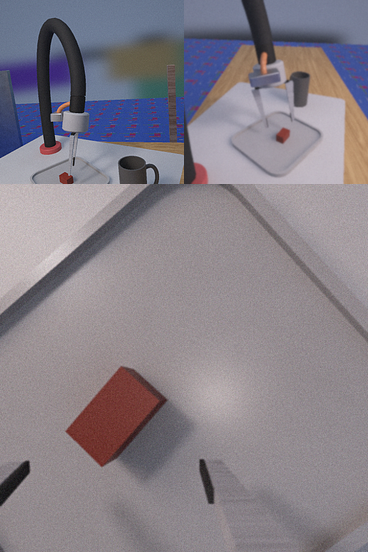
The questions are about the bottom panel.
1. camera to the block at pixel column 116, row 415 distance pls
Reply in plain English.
The camera sees the block at pixel column 116, row 415 at a depth of 16.0 centimetres.
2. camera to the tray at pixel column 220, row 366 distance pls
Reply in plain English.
The camera sees the tray at pixel column 220, row 366 at a depth of 17.8 centimetres.
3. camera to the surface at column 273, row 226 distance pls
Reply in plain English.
The camera sees the surface at column 273, row 226 at a depth of 17.1 centimetres.
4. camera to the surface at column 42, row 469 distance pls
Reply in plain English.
The camera sees the surface at column 42, row 469 at a depth of 18.5 centimetres.
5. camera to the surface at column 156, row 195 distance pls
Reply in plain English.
The camera sees the surface at column 156, row 195 at a depth of 18.7 centimetres.
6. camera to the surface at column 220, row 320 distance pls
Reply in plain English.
The camera sees the surface at column 220, row 320 at a depth of 17.9 centimetres.
